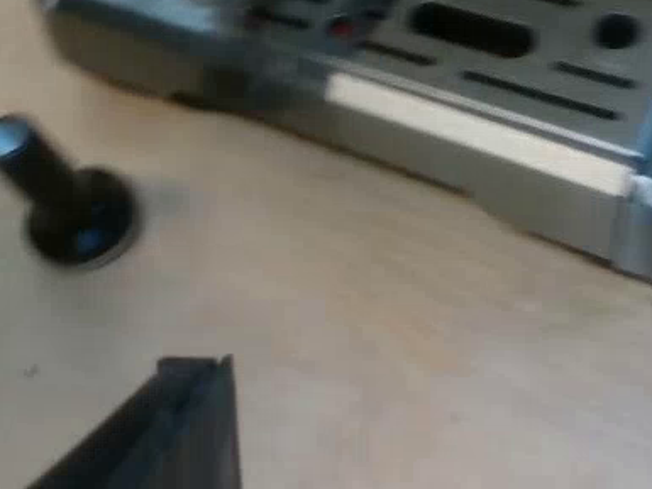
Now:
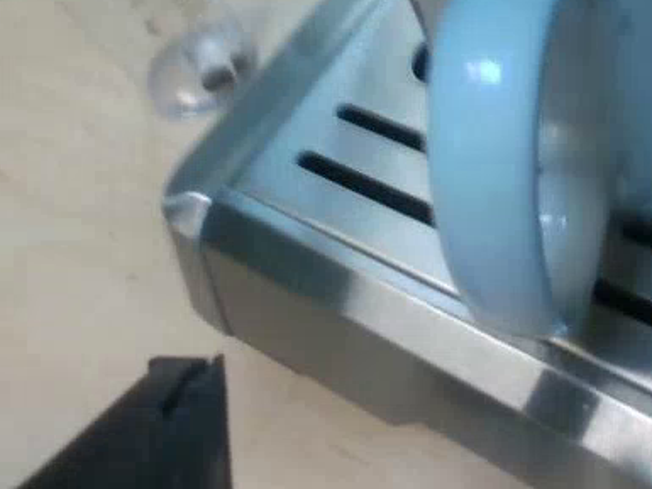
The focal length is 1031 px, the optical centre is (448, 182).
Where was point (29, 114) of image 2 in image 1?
out of view
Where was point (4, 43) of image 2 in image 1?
out of view
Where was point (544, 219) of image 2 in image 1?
out of view
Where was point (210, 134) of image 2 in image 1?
out of view
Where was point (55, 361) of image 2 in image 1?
out of view
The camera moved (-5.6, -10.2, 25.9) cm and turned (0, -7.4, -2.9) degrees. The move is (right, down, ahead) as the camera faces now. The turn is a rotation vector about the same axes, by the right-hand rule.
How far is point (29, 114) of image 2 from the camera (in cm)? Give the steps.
Match in image 1: out of view, so can't triangulate
Depth by eye ~ 36.4 cm
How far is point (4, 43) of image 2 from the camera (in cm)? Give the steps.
Match in image 1: out of view, so can't triangulate
Depth by eye ~ 39.0 cm
